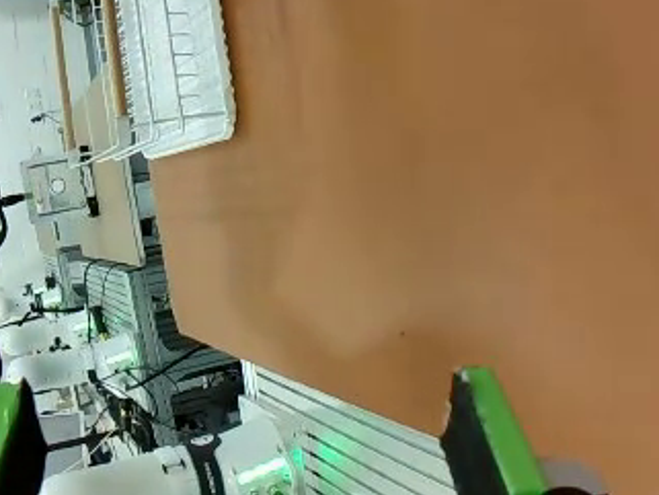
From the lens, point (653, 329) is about 38 cm away.
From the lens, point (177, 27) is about 89 cm away.
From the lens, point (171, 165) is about 121 cm away.
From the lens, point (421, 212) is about 57 cm away.
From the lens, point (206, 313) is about 115 cm away.
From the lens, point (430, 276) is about 57 cm away.
